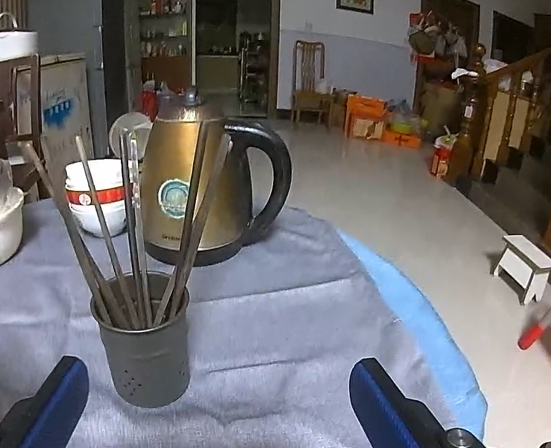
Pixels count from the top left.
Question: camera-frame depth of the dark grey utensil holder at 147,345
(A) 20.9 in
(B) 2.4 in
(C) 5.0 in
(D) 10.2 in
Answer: D

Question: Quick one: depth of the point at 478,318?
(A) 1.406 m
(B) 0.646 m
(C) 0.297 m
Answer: A

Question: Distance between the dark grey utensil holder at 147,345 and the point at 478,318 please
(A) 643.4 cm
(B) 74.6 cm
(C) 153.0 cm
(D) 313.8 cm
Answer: C

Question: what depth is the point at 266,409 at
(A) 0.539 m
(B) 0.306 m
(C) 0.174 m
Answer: B

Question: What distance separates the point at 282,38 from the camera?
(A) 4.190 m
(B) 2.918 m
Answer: A

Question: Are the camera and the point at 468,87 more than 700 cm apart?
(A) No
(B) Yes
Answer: A

